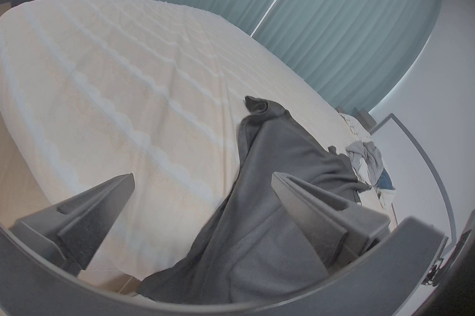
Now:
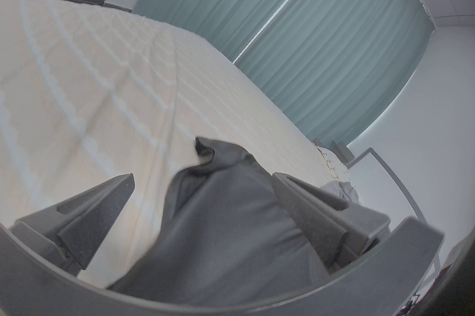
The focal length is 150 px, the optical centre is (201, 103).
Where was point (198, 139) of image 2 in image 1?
[248, 97]
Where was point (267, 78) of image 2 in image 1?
[285, 49]
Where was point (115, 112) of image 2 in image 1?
[183, 80]
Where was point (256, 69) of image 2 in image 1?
[274, 41]
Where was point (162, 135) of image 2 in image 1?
[221, 95]
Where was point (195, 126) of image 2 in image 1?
[240, 89]
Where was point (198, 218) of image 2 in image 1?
[264, 152]
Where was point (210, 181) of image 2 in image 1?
[264, 128]
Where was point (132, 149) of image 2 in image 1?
[205, 106]
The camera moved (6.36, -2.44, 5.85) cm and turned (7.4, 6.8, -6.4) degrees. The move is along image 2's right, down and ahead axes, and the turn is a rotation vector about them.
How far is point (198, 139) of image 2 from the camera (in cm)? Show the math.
Match in image 1: (248, 97)
Lens distortion: small
Without the rotation = (248, 97) rotated by (-7.4, -6.8, 6.4) degrees = (229, 120)
Disparity in x = 229 − 198 = 31 px
Pixels from centre = 229 − 201 = 28 px
Depth = (focal length × move right − pixels from centre × move ahead) / disparity = (150 × 6.36 − 28 × 5.85) / 31 = (954 − 163.8) / 31 = 790.2 / 31 = 25.5 cm
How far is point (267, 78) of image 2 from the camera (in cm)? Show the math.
Match in image 1: (285, 49)
Lens distortion: too large to triangulate
Depth ≈ 150.8 cm
